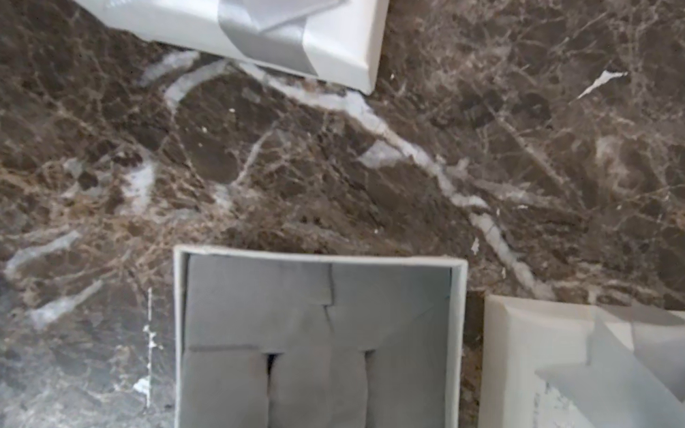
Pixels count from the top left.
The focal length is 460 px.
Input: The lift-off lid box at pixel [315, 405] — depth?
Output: About 11.3 cm
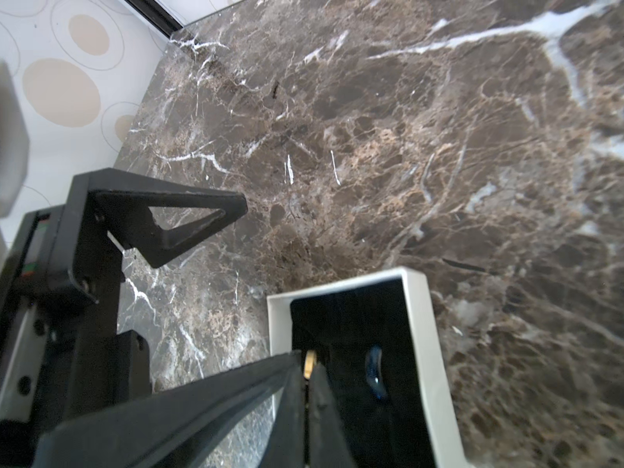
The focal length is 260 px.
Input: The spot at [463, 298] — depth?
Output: About 11.8 cm
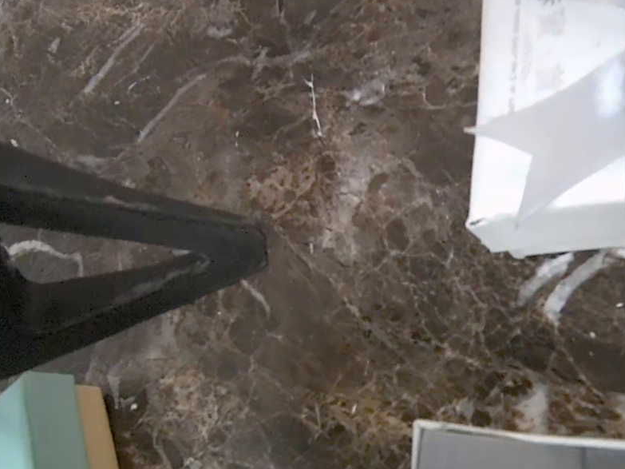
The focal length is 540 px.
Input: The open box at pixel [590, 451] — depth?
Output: About 9.0 cm
